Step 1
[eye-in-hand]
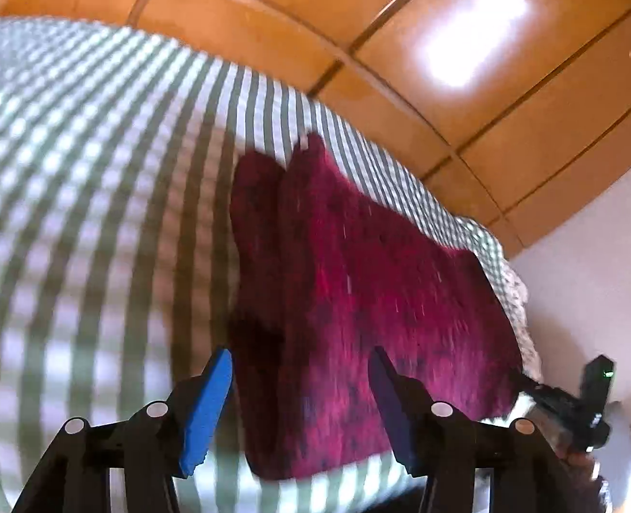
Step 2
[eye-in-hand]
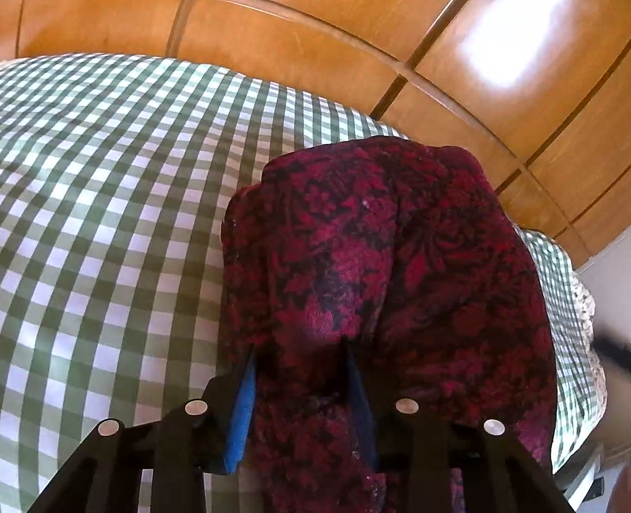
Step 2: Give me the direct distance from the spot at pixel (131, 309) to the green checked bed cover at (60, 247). About 75 mm.
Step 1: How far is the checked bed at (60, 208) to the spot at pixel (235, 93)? About 295 mm.
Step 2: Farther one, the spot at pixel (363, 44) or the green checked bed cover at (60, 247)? The spot at pixel (363, 44).
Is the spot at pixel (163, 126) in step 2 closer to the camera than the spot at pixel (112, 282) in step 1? No.
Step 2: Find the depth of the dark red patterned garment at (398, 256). About 144 mm.
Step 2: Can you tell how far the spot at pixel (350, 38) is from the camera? About 393 mm.
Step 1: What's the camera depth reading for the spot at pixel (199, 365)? About 151 mm.
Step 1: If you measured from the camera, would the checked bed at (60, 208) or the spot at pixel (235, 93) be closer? The checked bed at (60, 208).
